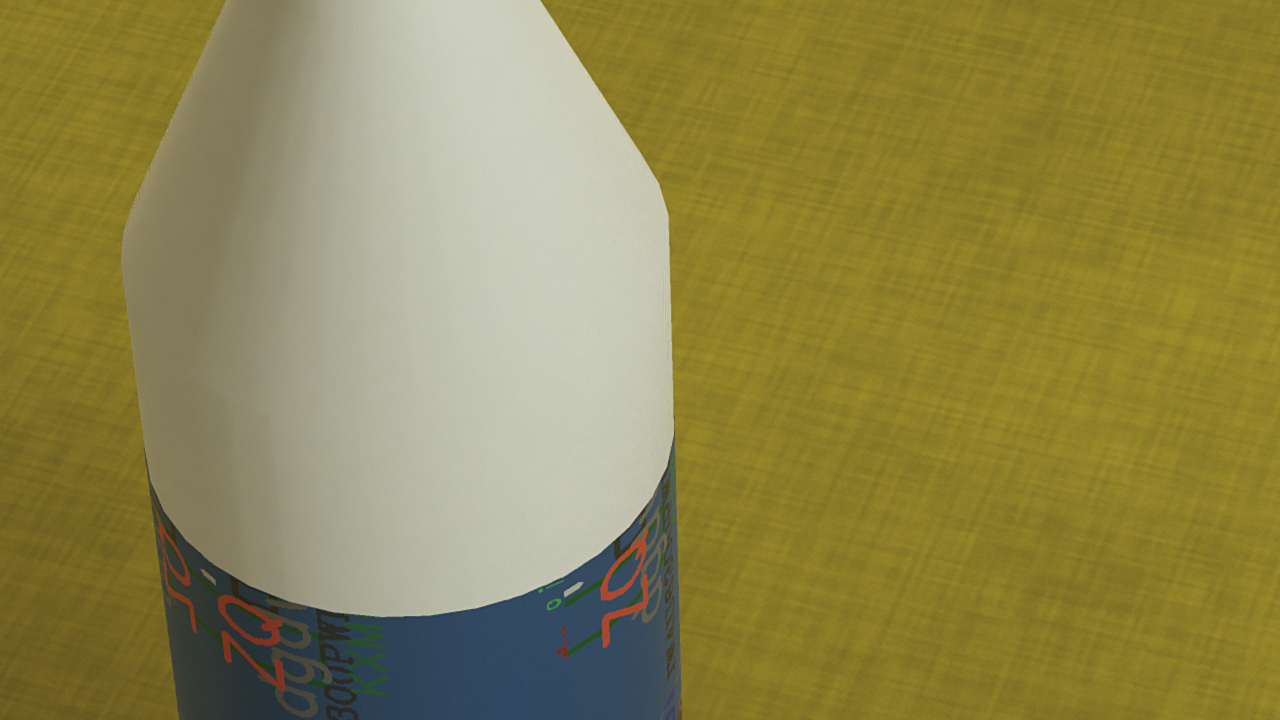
how far away is the spot at pixel x=235, y=391 from the camera in this shot
Reply in plain English.
Answer:
659 mm.
At what distance from the camera does the spot at pixel x=525, y=501 appear? Reply in plain English.
Answer:
Maybe 671 mm.
Taking 290 mm as the threshold, is the spot at pixel x=667, y=520 beyond it from the camera? Answer yes or no.
Answer:
yes
Depth of the spot at pixel x=121, y=73 from the viewer? Reply in plain English.
Answer:
Approximately 1000 mm.
How much distance lies between the spot at pixel x=121, y=73 and the spot at pixel x=1178, y=143, point to point? Reply in plain English.
Answer:
About 214 mm.
